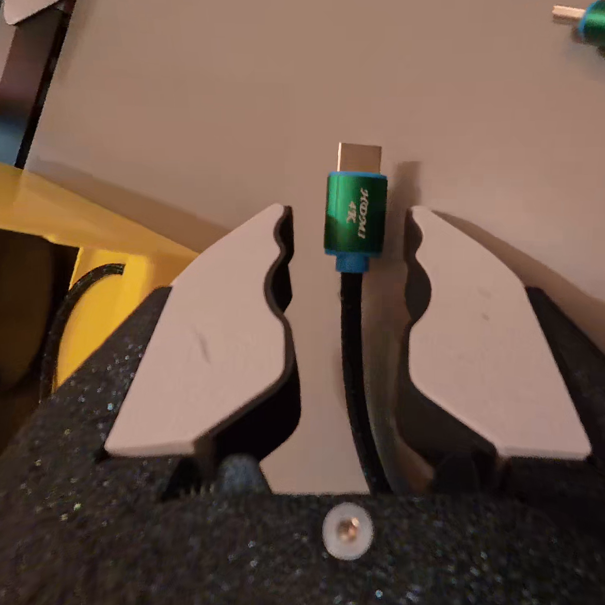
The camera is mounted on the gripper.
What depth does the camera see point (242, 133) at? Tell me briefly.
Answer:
Looking through the camera, point (242, 133) is about 19.6 cm away.
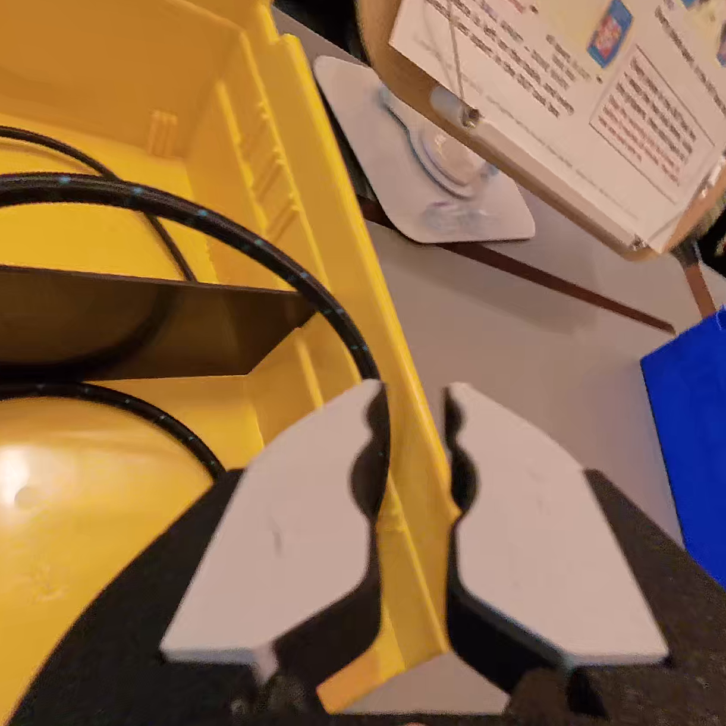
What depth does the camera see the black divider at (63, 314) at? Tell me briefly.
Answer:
Looking through the camera, the black divider at (63, 314) is about 16.8 cm away.
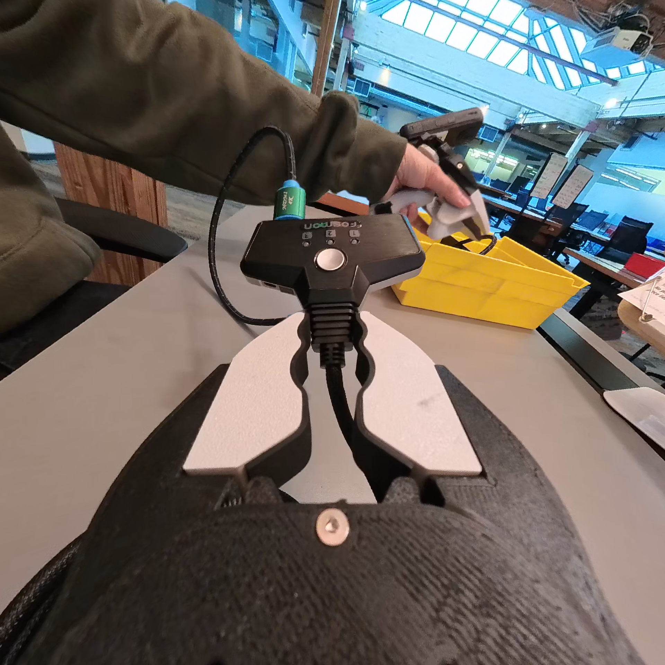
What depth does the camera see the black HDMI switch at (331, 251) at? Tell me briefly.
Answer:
Looking through the camera, the black HDMI switch at (331, 251) is about 14.8 cm away.
